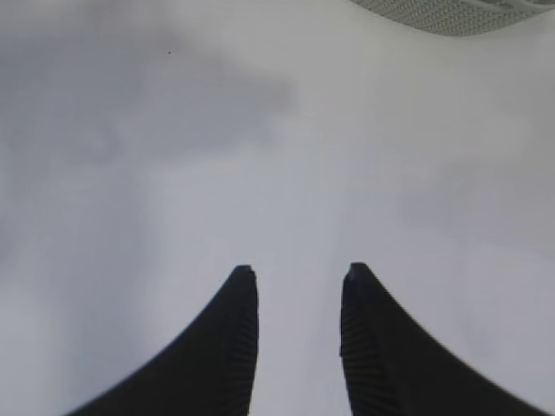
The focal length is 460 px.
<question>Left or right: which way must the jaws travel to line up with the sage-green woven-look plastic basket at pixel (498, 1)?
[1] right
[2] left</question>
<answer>[1] right</answer>
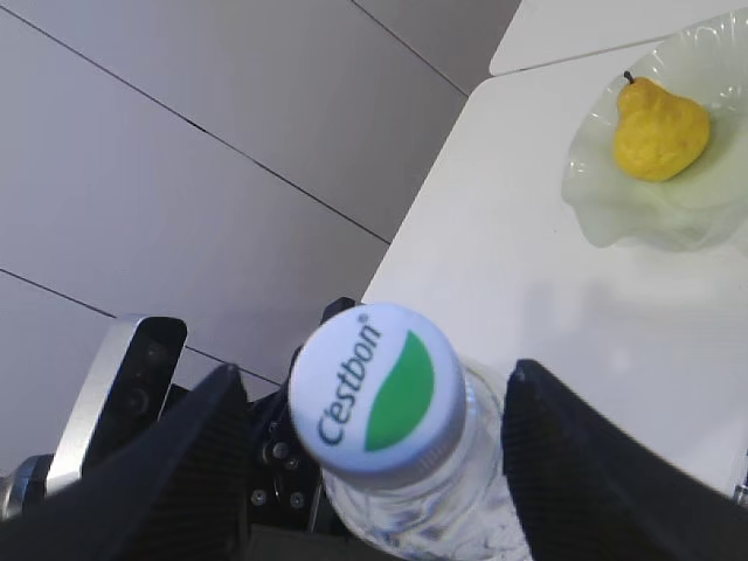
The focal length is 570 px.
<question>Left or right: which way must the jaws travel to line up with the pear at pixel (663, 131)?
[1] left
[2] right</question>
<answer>[2] right</answer>
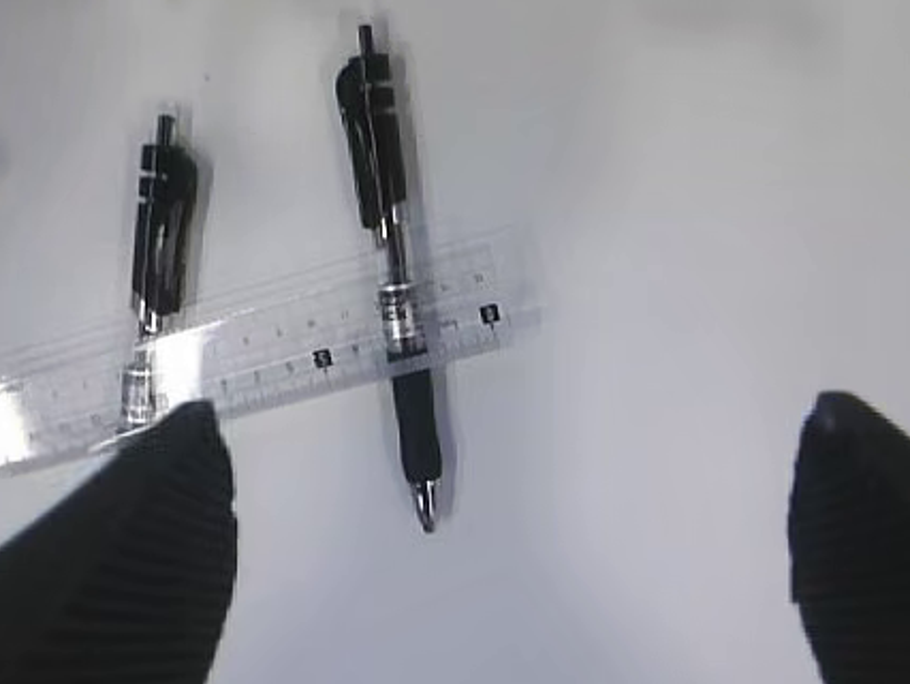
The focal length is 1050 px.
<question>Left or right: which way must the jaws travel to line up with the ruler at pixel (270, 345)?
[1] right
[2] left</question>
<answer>[2] left</answer>
